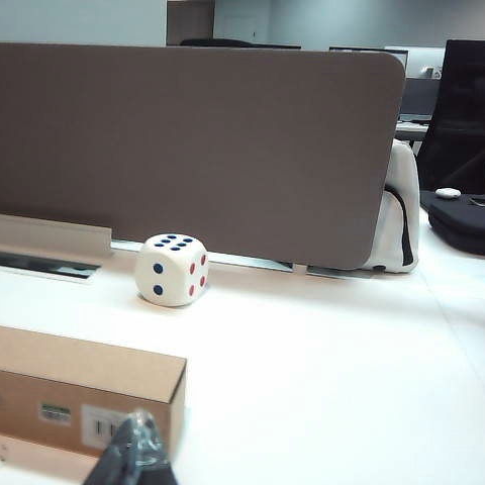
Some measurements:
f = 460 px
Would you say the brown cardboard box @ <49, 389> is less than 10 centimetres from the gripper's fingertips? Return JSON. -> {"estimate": false}
